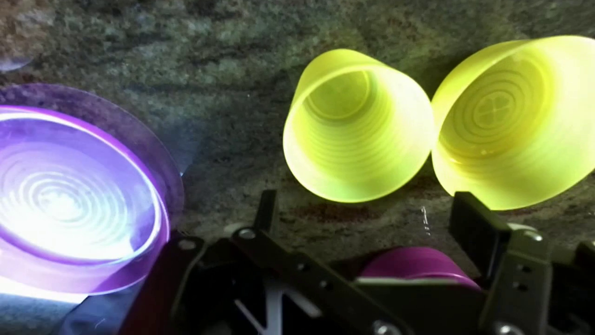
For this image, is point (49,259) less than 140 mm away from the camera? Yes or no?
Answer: No.
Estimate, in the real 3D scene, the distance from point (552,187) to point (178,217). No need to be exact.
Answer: 293 mm.
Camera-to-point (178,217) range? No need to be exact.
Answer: 301 mm.
